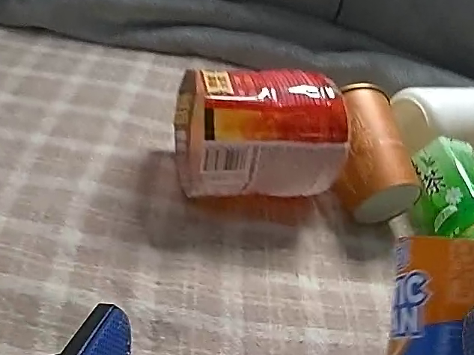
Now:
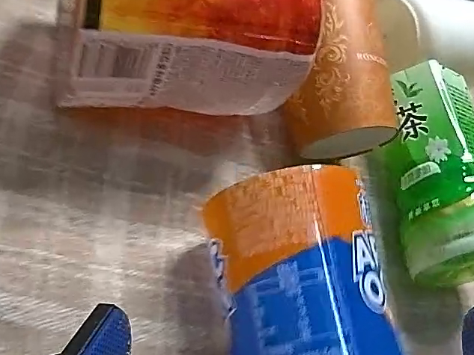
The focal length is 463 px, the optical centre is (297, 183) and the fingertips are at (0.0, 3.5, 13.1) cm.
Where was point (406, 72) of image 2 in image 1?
[424, 150]
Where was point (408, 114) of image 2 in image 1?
[430, 178]
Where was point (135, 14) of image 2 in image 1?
[234, 129]
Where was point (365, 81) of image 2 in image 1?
[388, 157]
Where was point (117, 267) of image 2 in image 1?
[238, 292]
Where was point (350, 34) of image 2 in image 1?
[372, 128]
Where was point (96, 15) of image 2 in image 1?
[212, 131]
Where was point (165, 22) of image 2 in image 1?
[252, 132]
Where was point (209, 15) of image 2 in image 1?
[277, 126]
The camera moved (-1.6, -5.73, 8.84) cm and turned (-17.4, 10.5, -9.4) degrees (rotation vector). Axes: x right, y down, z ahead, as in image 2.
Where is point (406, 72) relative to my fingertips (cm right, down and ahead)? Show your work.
In image 1: (424, 150)
Lens distortion: too large to triangulate
Estimated depth ≈ 25.7 cm
Right of the camera ≈ 6.3 cm
Down from the camera ≈ -6.4 cm
From the fingertips = (right, down, depth) − fingertips = (6.3, -6.4, 25.7) − (0.0, 3.5, 13.1) = (6.3, -9.9, 12.6) cm
Between the fingers? no
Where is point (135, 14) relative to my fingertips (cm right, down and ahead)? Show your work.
In image 1: (234, 129)
Lens distortion: too large to triangulate
Estimated depth ≈ 13.2 cm
Right of the camera ≈ -5.1 cm
Down from the camera ≈ -5.3 cm
From the fingertips = (right, down, depth) − fingertips = (-5.1, -5.3, 13.2) − (0.0, 3.5, 13.1) = (-5.1, -8.8, 0.1) cm
Between the fingers? no
